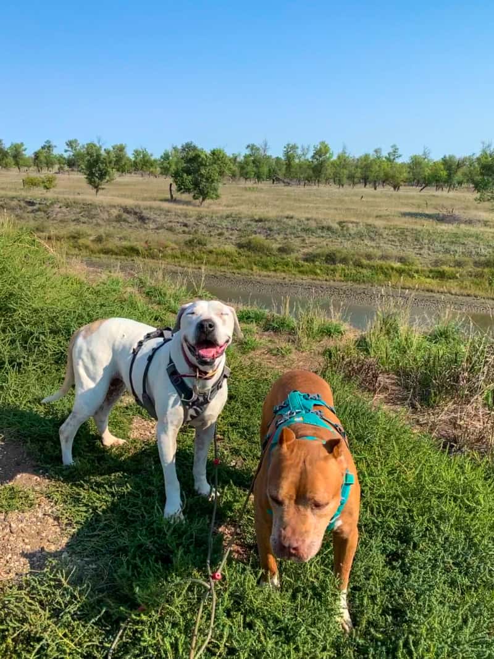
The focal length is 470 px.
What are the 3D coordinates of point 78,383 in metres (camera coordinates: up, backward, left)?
(-0.42, -3.62, 1.30)

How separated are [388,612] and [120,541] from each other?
64.3 inches

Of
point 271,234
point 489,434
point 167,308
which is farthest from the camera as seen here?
point 271,234

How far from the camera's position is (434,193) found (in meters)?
69.6

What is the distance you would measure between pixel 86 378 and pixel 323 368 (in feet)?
12.2

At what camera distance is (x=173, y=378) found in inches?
121

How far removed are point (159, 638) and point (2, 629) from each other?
0.79 m

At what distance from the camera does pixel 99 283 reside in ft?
26.1

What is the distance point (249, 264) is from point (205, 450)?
21.2m

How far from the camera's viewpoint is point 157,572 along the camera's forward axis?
263 centimetres

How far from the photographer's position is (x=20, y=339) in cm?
538

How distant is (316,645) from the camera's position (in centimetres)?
239

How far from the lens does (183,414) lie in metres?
3.11

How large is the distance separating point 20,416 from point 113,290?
360cm

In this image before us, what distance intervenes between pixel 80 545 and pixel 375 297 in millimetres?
17212

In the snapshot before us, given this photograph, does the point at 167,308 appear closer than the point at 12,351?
No

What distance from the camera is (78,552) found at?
2.86 meters

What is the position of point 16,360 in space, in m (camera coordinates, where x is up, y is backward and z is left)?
(-0.34, -5.17, 2.56)

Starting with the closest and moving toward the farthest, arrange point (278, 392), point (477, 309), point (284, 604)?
point (284, 604), point (278, 392), point (477, 309)

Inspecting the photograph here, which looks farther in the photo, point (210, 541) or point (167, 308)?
point (167, 308)

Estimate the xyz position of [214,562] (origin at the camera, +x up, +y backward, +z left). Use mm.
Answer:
(-1406, -2812, 195)

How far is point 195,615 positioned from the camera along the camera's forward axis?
2.40 metres

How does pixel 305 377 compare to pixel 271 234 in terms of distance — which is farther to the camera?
pixel 271 234
